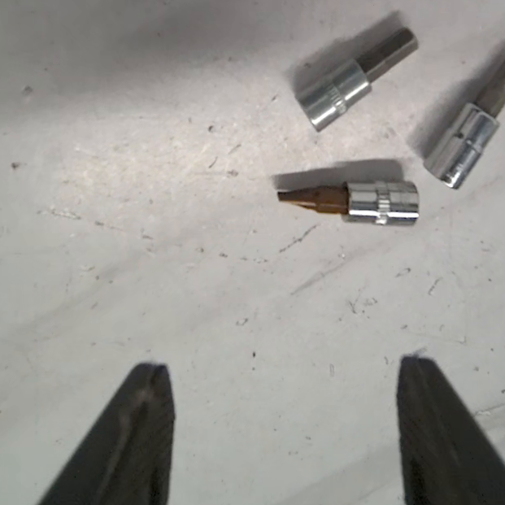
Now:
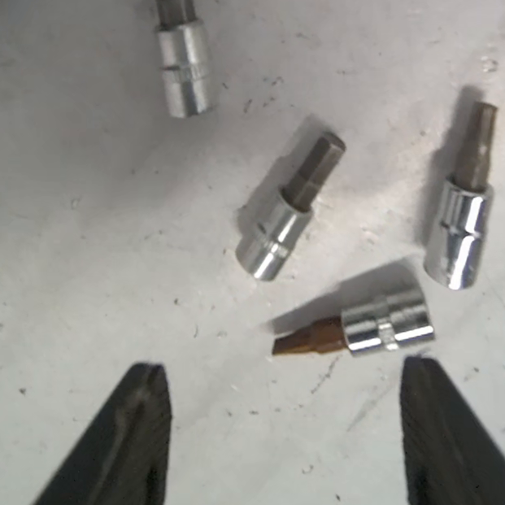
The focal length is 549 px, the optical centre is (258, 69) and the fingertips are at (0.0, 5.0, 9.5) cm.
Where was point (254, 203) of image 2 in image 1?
[321, 64]
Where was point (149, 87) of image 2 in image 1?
out of view
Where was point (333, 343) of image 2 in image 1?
[334, 205]
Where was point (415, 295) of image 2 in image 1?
[410, 188]
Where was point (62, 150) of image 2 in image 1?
out of view
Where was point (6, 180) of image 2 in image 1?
out of view
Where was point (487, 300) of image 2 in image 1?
[442, 214]
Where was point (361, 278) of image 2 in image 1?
[363, 163]
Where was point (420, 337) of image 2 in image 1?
[406, 220]
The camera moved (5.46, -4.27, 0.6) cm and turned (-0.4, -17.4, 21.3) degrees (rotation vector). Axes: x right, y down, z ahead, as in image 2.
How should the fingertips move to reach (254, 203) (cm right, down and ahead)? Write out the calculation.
Same point in image 1: (321, 64)
Lens distortion: small
Without the rotation = (321, 64) rotated by (0.4, 17.4, -21.3) degrees = (490, 3)
Parallax in x = 490 - 254 = 236 px
Pixels from centre = 490 - 258 = 232 px
Depth = (focal length * move right - pixels from centre * move ahead) / parallax = (549 * 5.46 - 232 * 0.6) / 236 = (2997.54 - 139.2) / 236 = 2858.34 / 236 = 12.1 cm
Right of the camera ≈ -0.1 cm
Down from the camera ≈ 2.8 cm
From the fingertips = (right, down, depth) - fingertips = (-0.1, 2.8, 12.1) - (0.0, 5.0, 9.5) = (-0.1, -2.2, 2.6) cm
Between the fingers? no
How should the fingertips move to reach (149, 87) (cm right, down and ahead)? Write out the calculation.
Same point in image 1: out of view, so can't triangulate
Estimated depth ≈ 11.4 cm
Right of the camera = (x - centre x) * depth / focal length = (149 - 258) * 11.4 / 549 = -2.3 cm
Down from the camera = (y - centre y) * depth / focal length = (87 - 69) * 11.4 / 549 = 0.4 cm
From the fingertips = (right, down, depth) - fingertips = (-2.3, 0.4, 11.4) - (0.0, 5.0, 9.5) = (-2.3, -4.6, 1.9) cm
Between the fingers? no
